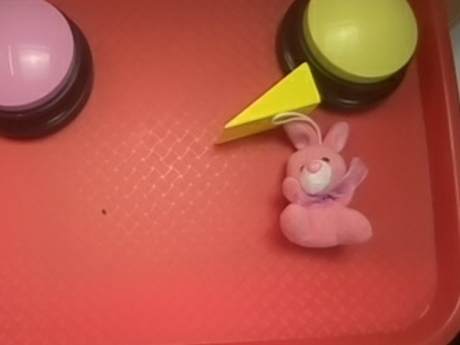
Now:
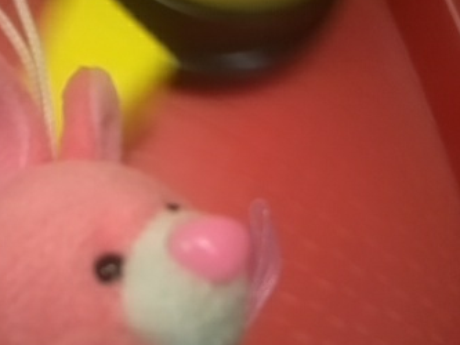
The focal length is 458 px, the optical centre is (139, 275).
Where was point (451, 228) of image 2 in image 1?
[417, 201]
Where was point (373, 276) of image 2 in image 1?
[372, 209]
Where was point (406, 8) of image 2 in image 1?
[424, 97]
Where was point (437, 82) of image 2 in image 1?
[428, 133]
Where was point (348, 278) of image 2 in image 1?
[360, 206]
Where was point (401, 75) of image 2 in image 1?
[412, 126]
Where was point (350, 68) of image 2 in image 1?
[388, 117]
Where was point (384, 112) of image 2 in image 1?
[399, 140]
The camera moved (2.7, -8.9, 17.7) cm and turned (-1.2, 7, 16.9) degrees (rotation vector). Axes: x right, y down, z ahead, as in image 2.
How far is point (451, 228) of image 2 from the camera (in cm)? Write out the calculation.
Match in image 1: (417, 201)
Lens distortion: too large to triangulate
Estimated depth ≈ 14.2 cm
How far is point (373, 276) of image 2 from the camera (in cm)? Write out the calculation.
Match in image 1: (372, 209)
Lens distortion: too large to triangulate
Estimated depth ≈ 13.7 cm
